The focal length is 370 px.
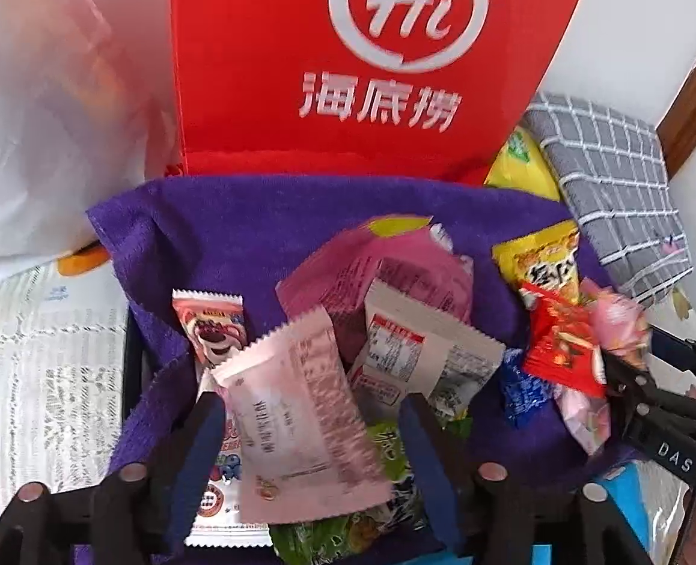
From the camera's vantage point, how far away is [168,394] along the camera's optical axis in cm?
13.2

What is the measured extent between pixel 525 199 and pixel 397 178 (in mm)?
119

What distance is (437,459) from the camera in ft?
0.269

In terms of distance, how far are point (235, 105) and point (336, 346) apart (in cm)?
13.5

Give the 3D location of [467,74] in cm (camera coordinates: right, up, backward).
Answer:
(7.2, 12.2, -18.4)

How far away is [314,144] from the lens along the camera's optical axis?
209 millimetres

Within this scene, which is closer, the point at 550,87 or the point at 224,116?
the point at 224,116

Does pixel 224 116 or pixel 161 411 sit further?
pixel 224 116

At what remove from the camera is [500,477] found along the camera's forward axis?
74 millimetres

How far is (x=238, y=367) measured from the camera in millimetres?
138

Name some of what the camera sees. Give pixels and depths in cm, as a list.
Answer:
- red paper bag [379,39]: 15.8 cm
- pale pink packet [301,418]: 12.1 cm
- purple towel [229,226]: 21.0 cm

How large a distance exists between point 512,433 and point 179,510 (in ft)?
0.612

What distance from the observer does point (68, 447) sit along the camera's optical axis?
0.417ft

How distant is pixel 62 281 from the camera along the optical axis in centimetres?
17.6

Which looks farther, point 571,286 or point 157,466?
point 571,286

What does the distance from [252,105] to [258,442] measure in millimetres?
163

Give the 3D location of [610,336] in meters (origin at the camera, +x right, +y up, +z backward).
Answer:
(0.170, -0.031, -0.192)

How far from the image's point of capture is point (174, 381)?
0.455 ft
